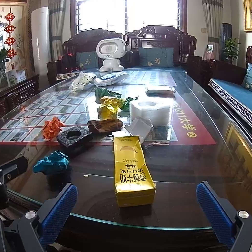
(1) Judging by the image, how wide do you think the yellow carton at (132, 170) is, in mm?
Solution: About 46 mm.
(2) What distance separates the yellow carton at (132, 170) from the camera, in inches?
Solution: About 8.0 in.
